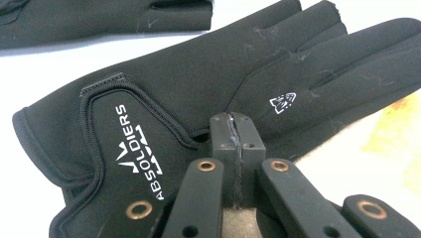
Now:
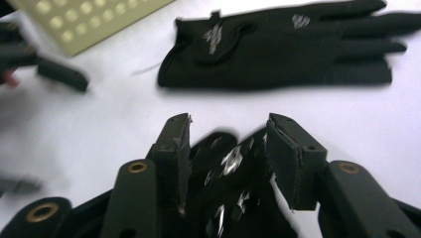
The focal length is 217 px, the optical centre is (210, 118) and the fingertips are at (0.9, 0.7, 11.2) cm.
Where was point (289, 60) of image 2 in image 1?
[98, 6]
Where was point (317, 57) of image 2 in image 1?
[130, 1]
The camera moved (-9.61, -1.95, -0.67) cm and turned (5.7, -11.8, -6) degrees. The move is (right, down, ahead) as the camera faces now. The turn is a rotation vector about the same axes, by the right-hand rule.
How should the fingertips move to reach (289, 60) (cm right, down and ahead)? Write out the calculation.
Same point in image 1: (98, 6)
Lens distortion: small
Without the rotation = (98, 6) rotated by (-5.7, 11.8, 6) degrees = (163, 31)
Disparity in x = 163 - 289 = -126 px
Pixels from centre = 163 - 210 = -47 px
Depth = (focal length * move right - pixels from centre * move ahead) / disparity = (217 * (-9.61) - (-47) * (-0.67)) / (-126) = (-2085.37 - 31.49) / (-126) = -2116.86 / (-126) = 16.8 cm
Right of the camera = (x - centre x) * depth / focal length = (289 - 210) * 16.8 / 217 = 6.1 cm
Down from the camera = (y - centre y) * depth / focal length = (60 - 118) * 16.8 / 217 = -4.5 cm
From the fingertips = (right, down, depth) - fingertips = (6.1, -4.5, 16.8) - (0.9, 0.7, 11.2) = (5.2, -5.2, 5.6) cm
Between the fingers? no
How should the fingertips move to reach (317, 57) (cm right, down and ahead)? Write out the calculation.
Same point in image 1: (130, 1)
Lens distortion: small
Without the rotation = (130, 1) rotated by (-5.7, 11.8, 6) degrees = (190, 27)
Disparity in x = 190 - 317 = -127 px
Pixels from centre = 190 - 210 = -20 px
Depth = (focal length * move right - pixels from centre * move ahead) / disparity = (217 * (-9.61) - (-20) * (-0.67)) / (-127) = (-2085.37 - 13.4) / (-127) = -2098.77 / (-127) = 16.5 cm
Right of the camera ≈ 8.2 cm
Down from the camera ≈ -4.8 cm
From the fingertips = (right, down, depth) - fingertips = (8.2, -4.8, 16.5) - (0.9, 0.7, 11.2) = (7.3, -5.5, 5.3) cm
Between the fingers? no
